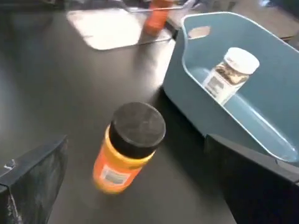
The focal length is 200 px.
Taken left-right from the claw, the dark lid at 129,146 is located 5mm left.
